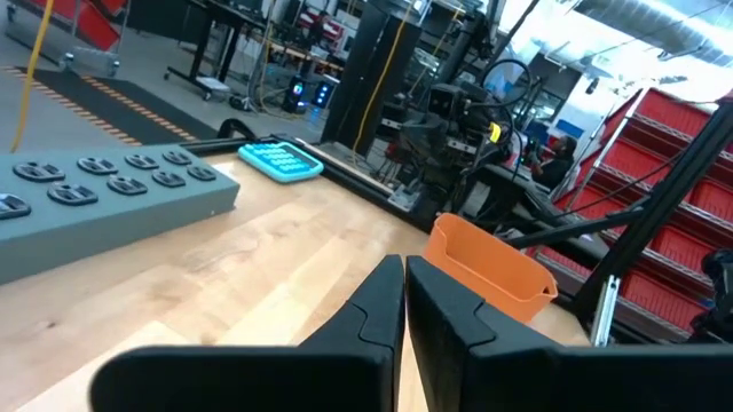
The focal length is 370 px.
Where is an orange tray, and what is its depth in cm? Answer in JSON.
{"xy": [482, 262], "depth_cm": 64.8}
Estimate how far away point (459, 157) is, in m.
0.567
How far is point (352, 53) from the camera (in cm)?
454.9
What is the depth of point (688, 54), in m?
4.004
